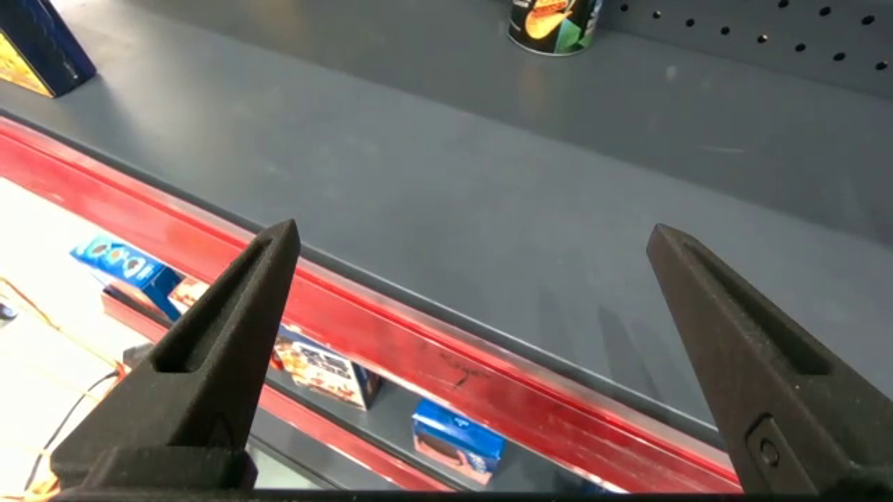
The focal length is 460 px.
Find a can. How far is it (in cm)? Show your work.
Position in the image: (550, 23)
Opposite edges: (508, 27), (593, 27)
Size in the image = 593 - 508 = 85 px
Real size: about 6.1 cm
Distance from the camera = focal length * real size / size in the image = 460 * 6.1 / 85 = 33.0 cm
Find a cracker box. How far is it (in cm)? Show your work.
Position in the image: (456, 441)
Opposite edges: (413, 420), (497, 462)
Size in the image = sqrt((497 - 413)^2 + (462 - 420)^2) = 94 px
Real size: about 9.3 cm
Distance from the camera = focal length * real size / size in the image = 460 * 9.3 / 94 = 45.5 cm
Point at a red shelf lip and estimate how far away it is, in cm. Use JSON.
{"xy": [553, 416], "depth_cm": 19.0}
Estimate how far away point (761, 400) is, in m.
0.079
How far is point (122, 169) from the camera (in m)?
0.253
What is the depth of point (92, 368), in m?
1.122
